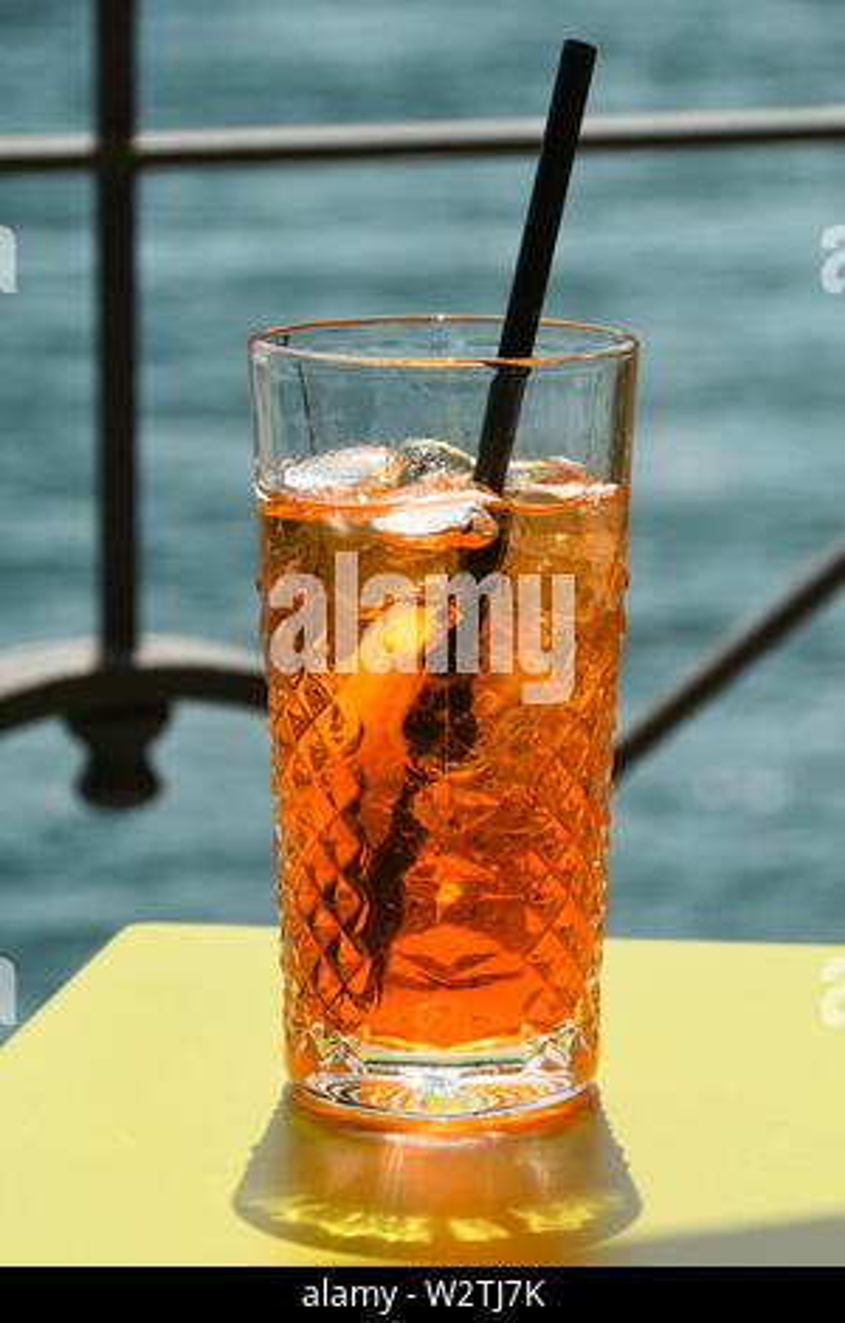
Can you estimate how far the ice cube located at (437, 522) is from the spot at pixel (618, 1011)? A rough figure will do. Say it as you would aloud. thirteen centimetres
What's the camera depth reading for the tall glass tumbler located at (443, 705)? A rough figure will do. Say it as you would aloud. sixty centimetres
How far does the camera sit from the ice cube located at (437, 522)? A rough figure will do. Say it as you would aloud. fifty-nine centimetres
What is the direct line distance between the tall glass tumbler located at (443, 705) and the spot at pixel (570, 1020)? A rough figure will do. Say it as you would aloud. seven centimetres
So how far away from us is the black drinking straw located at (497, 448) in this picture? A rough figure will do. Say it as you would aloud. fifty-nine centimetres
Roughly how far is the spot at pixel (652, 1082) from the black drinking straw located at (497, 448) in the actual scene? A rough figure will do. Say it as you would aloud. fourteen centimetres
